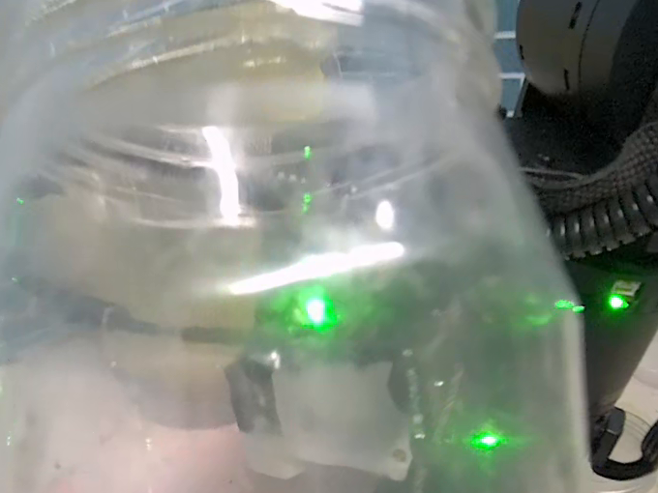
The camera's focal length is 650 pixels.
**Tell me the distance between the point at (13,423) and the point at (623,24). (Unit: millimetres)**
154 millimetres

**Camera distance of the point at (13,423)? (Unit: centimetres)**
8 centimetres

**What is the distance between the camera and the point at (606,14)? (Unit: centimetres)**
17 centimetres

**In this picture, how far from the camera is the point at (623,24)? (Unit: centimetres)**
17 centimetres

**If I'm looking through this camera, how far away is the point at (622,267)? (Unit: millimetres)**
176 millimetres

